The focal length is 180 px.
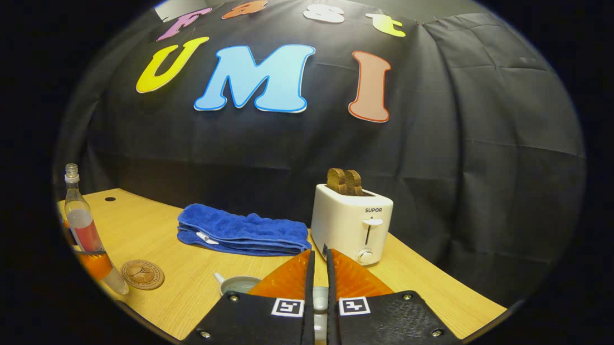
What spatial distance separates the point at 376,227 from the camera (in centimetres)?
28.5

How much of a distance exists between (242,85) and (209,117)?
14.5 centimetres

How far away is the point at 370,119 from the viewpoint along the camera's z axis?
524 mm

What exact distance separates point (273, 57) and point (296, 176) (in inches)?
17.97

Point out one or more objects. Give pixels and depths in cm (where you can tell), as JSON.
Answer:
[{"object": "white toaster", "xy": [353, 226], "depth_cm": 28.1}, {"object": "round cork coaster", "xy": [141, 274]}, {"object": "bottle", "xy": [85, 229]}, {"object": "folded blue towel", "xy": [240, 231], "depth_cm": 36.3}, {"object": "white teapot lid", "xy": [320, 298], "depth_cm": 6.9}]

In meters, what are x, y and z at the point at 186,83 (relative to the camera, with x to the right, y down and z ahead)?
(-0.419, -0.342, 0.433)

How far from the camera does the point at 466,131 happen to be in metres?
0.400

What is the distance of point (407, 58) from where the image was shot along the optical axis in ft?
1.751

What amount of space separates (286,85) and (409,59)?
1.888 feet

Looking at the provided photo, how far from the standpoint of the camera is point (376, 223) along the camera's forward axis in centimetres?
27.7

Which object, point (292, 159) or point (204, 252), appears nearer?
point (204, 252)

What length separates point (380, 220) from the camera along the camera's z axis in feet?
0.924

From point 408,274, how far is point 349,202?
21.1 centimetres

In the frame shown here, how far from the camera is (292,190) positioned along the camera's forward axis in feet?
1.667

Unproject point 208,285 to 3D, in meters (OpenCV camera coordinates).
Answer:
(-0.159, 0.197, 0.193)

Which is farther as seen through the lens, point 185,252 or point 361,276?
point 185,252

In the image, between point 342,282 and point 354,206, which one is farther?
point 354,206

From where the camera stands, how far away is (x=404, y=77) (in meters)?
0.534
